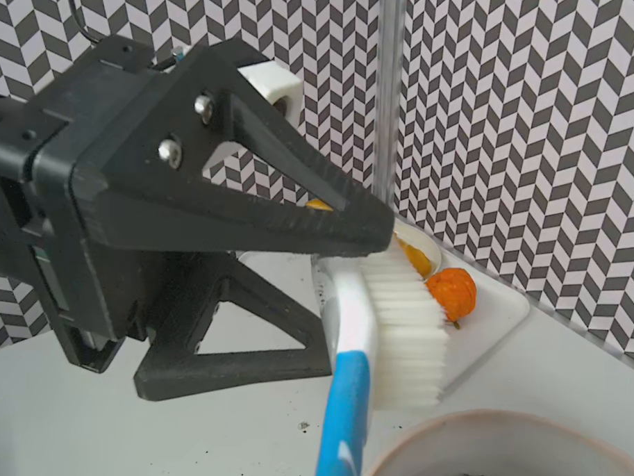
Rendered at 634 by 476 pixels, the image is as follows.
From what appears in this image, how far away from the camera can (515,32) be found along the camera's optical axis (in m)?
0.606

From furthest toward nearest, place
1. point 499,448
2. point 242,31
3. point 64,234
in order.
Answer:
point 242,31
point 499,448
point 64,234

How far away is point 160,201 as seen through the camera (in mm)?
108

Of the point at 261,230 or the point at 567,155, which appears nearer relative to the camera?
the point at 261,230

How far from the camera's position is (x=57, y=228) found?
112 millimetres

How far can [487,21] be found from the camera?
2.076 ft

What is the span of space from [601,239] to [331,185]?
1.841ft

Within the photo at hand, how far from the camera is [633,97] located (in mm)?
514

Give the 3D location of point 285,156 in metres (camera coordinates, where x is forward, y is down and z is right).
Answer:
(0.136, -0.022, -0.009)

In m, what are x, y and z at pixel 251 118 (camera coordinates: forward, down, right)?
(0.138, -0.033, -0.019)

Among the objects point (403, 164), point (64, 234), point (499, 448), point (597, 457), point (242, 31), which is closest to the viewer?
point (64, 234)

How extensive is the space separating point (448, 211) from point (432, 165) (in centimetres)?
7.5

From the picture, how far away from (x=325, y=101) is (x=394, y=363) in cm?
70.5

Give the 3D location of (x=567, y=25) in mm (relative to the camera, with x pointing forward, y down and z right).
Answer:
(551, -225, 283)

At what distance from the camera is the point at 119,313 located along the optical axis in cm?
13.4

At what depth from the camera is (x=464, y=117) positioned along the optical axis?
705 millimetres

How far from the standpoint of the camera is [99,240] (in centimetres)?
11.0

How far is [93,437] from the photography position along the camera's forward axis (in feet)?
1.532

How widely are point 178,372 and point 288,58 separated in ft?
2.115

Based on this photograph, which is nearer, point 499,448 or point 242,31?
point 499,448

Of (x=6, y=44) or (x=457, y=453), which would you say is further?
(x=6, y=44)

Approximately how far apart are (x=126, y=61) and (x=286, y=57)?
615 millimetres

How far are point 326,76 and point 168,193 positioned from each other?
2.296 feet
